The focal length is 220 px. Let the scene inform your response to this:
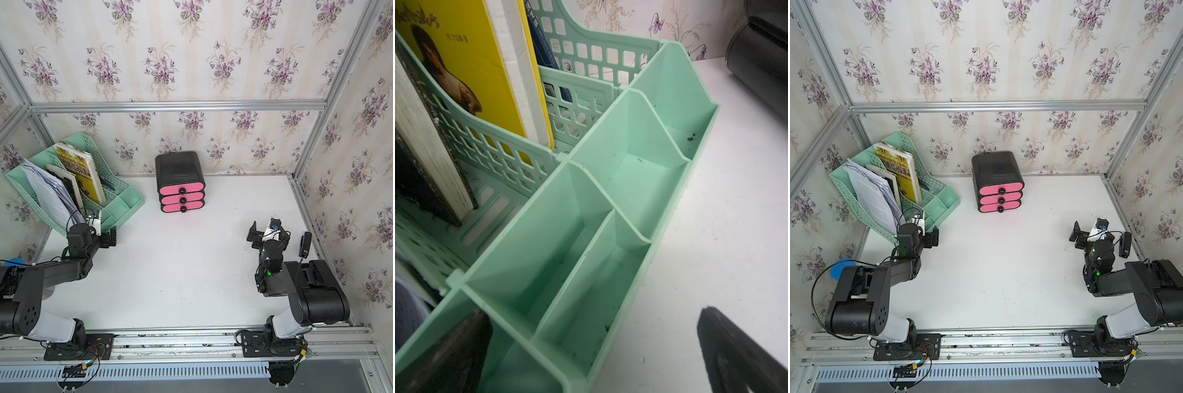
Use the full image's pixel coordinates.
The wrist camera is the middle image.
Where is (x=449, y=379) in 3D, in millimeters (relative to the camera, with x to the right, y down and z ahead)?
(-47, 57, 75)

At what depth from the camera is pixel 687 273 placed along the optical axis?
0.174 metres

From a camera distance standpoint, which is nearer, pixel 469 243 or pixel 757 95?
pixel 469 243

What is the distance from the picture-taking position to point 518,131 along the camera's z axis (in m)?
0.210

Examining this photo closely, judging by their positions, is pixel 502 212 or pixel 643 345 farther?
pixel 502 212

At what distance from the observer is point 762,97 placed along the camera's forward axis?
0.871 feet

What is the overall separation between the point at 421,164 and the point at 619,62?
211mm

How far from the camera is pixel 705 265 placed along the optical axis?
6.89 inches

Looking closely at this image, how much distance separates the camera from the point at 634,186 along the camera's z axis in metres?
0.195

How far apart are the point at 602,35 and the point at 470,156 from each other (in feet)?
0.614

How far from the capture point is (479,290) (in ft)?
0.356

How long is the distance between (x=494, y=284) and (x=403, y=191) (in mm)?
185

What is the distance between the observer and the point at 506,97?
18.8 centimetres

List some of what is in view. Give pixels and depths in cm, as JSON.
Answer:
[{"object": "green file organizer", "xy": [644, 187], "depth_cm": 19.4}]

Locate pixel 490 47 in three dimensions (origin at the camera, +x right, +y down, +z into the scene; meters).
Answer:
(-0.075, -0.103, 0.164)

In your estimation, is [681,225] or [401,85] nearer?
[401,85]

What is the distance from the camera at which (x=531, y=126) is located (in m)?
0.209

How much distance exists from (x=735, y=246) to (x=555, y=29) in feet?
0.922
